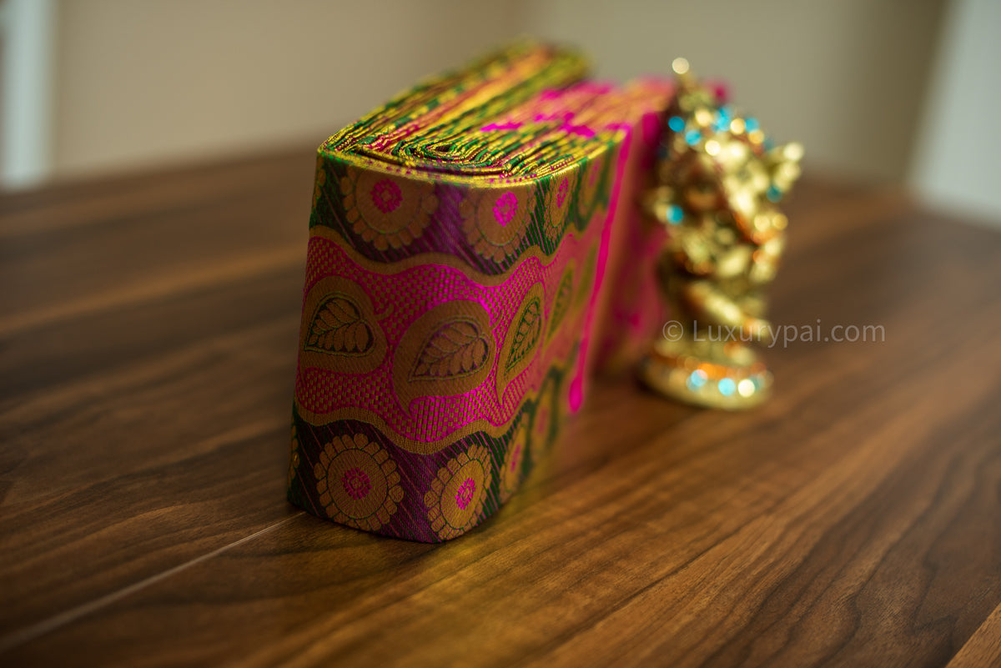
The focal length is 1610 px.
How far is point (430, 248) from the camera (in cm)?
51.0
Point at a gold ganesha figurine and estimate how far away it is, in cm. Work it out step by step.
Pixel: (715, 247)
Opposite edges: (685, 61), (711, 406)
Size in pixels = √((711 - 685)² + (406 - 61)²) = 346 px
Actual size ≈ 14.9 cm
Depth = focal length · actual size / size in pixels = 1610 · 14.9 / 346 = 69.3 cm
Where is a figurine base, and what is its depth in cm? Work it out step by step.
Pixel: (706, 374)
Opposite edges: (641, 363), (771, 384)
Size in pixels = √((771 - 641)² + (384 - 363)²) = 132 px
Actual size ≈ 5.9 cm
Depth = focal length · actual size / size in pixels = 1610 · 5.9 / 132 = 72.0 cm
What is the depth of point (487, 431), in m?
0.553
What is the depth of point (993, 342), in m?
0.835
